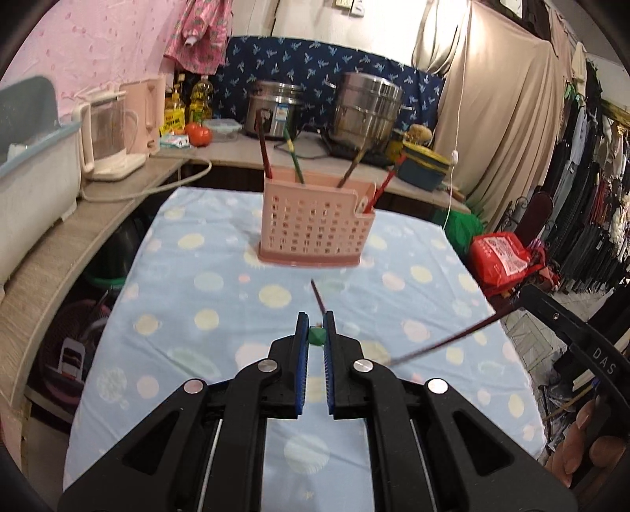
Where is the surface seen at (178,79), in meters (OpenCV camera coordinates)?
(-0.612, -0.786, 0.735)

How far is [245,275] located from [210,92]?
941mm

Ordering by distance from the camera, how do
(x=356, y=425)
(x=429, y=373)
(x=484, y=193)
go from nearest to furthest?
1. (x=356, y=425)
2. (x=429, y=373)
3. (x=484, y=193)

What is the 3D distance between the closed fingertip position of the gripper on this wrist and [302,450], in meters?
0.177

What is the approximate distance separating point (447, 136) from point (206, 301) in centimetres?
130.7

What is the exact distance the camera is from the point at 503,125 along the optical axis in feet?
2.899

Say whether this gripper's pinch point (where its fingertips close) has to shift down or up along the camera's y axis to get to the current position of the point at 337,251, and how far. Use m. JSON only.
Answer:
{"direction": "up", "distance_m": 0.041}

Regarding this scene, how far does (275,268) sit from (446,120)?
1.182 metres

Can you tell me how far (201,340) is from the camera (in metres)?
0.267

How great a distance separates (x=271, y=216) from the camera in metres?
0.356

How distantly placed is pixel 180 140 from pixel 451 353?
0.942 m

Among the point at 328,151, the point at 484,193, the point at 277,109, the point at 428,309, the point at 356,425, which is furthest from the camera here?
the point at 484,193

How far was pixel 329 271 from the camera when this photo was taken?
418 mm

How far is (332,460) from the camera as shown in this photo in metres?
0.184

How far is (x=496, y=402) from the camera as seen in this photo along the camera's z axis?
24.6 cm

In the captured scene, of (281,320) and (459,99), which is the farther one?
(459,99)

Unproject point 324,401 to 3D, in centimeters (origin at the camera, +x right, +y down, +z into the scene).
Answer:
(1.1, 16.6, 24.1)

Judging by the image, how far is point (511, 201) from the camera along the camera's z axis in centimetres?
104.4

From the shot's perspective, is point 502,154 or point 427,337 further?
point 502,154

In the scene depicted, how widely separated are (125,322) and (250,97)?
0.959 metres

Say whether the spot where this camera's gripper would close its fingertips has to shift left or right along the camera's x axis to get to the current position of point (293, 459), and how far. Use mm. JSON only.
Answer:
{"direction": "left", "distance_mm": 22}

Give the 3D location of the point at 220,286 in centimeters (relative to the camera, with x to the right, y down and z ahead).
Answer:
(-14.2, 4.7, 34.2)

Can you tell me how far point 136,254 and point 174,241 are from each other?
0.958 feet

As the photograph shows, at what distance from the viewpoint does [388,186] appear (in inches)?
30.67

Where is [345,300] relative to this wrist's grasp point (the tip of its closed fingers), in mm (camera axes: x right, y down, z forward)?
(48, 35, 243)

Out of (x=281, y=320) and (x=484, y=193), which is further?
(x=484, y=193)

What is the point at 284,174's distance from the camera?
37.2 cm
